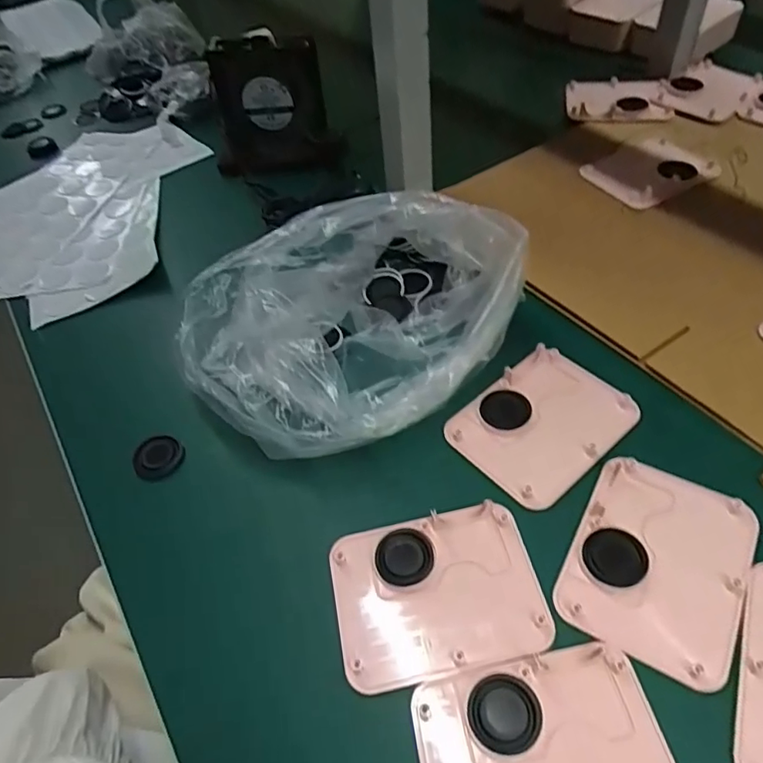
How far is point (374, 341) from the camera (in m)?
0.407
